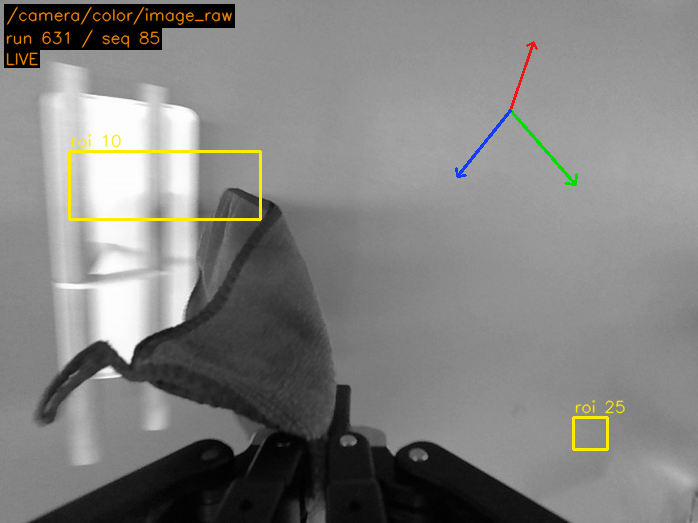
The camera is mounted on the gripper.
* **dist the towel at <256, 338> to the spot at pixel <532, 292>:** 52.2 cm
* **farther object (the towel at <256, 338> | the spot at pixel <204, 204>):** the spot at pixel <204, 204>
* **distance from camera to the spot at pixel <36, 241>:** 34.0 cm
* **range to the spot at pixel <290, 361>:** 14.1 cm
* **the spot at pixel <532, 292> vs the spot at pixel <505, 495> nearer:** the spot at pixel <505, 495>
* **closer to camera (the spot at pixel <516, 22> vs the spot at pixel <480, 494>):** the spot at pixel <480, 494>
